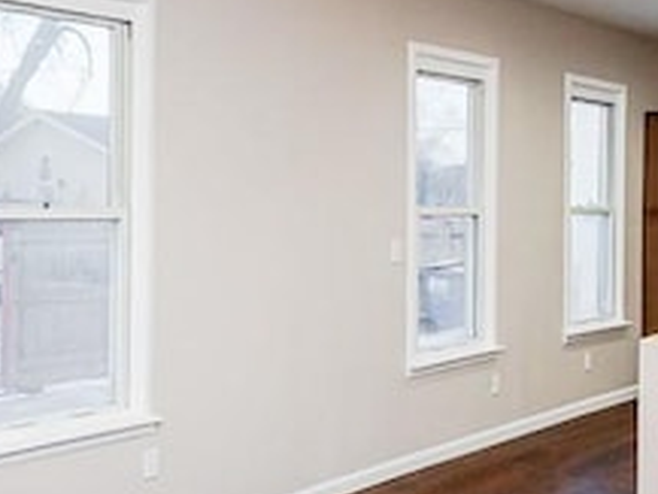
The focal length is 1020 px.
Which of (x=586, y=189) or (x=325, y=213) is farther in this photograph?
(x=586, y=189)

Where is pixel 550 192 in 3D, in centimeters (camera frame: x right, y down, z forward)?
(135, -33, 623)

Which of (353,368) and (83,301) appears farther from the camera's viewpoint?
(353,368)

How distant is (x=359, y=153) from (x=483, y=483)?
174 centimetres

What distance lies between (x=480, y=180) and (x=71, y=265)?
2683 mm

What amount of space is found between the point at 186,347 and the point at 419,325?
1714mm

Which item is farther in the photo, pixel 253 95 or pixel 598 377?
pixel 598 377

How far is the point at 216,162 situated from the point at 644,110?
13.5ft

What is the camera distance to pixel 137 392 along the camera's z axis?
155 inches

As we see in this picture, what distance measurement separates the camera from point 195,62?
13.4 feet

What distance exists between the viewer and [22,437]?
11.7 feet

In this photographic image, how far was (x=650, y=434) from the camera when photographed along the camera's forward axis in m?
4.24

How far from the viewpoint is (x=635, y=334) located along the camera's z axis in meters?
7.24

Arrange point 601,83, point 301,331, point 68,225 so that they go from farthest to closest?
point 601,83
point 301,331
point 68,225

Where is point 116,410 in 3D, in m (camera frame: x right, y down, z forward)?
(-0.82, 0.63, 3.91)

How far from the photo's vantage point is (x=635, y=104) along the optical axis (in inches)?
281

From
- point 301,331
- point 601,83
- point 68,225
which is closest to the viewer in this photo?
point 68,225

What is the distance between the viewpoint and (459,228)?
5.72 metres

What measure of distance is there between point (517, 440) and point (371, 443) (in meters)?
1.27

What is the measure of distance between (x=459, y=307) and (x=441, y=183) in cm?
72

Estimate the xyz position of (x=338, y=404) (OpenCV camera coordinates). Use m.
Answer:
(0.04, 0.74, 4.81)

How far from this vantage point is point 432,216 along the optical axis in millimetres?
5459

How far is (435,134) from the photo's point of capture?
5554 mm
